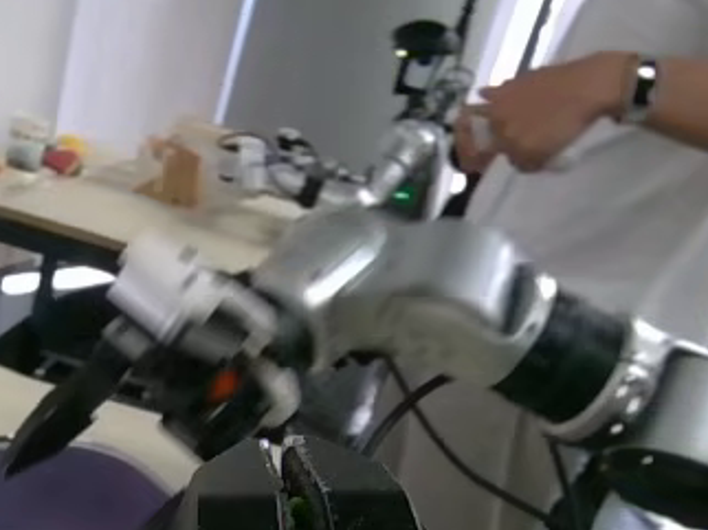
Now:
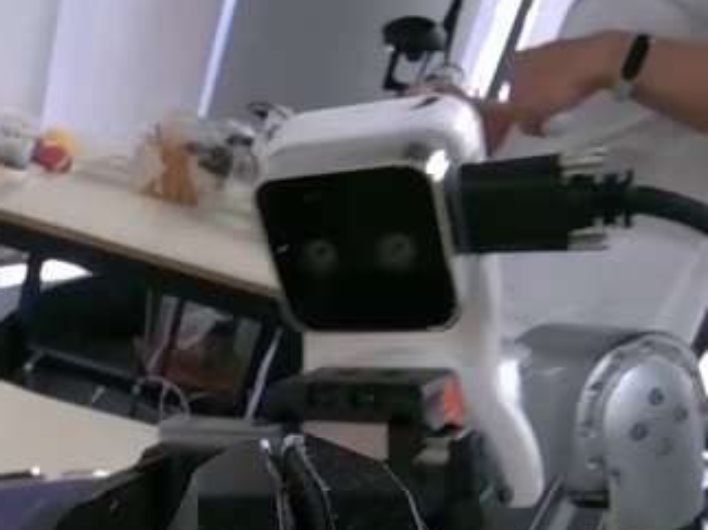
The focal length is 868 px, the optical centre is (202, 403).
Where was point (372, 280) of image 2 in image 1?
moved
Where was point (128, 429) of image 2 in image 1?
[122, 413]
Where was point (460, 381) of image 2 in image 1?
moved
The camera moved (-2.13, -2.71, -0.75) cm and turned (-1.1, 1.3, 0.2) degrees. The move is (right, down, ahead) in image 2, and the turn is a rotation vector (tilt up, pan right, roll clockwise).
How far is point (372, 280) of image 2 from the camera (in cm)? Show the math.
Same point in image 1: it moved, so can't triangulate
Depth ≈ 18.5 cm
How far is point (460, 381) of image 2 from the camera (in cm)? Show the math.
Same point in image 1: it moved, so can't triangulate
Depth ≈ 19.0 cm
